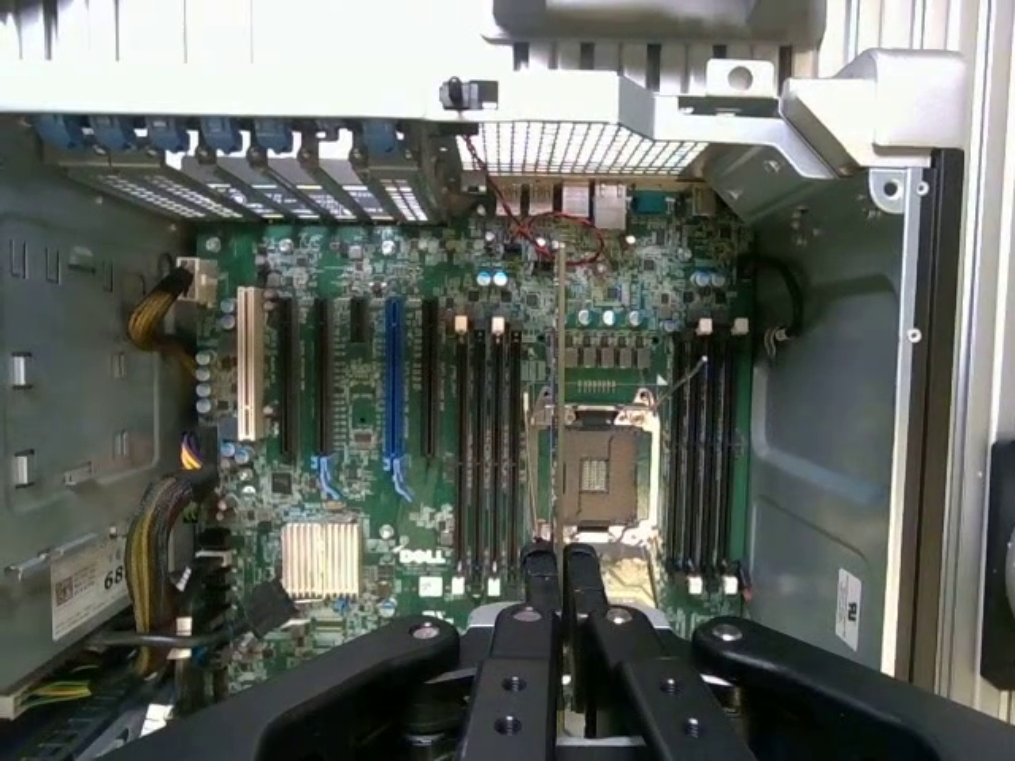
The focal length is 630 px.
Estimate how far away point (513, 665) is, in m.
0.09
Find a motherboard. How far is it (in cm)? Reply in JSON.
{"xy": [428, 400], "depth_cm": 36.0}
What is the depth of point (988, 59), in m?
0.37
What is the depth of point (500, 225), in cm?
35.7
